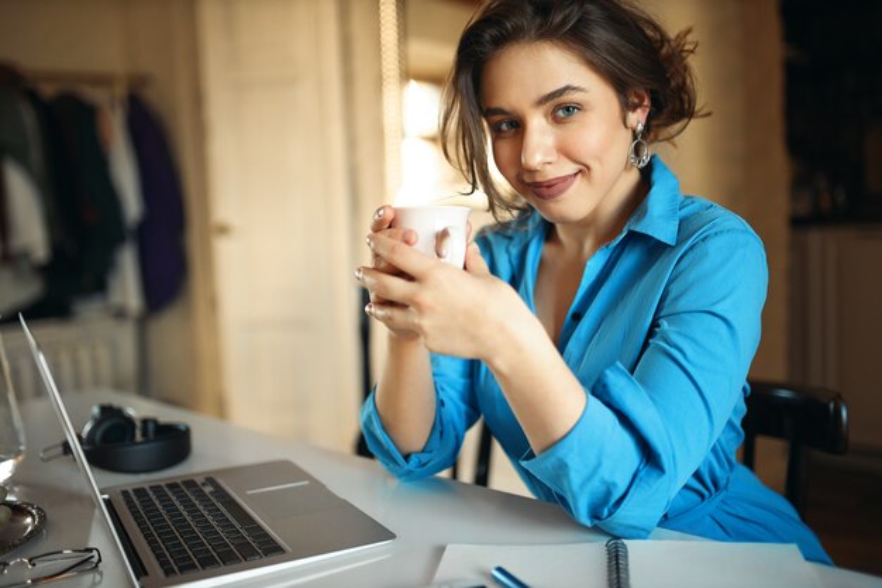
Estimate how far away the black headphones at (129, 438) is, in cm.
110.8
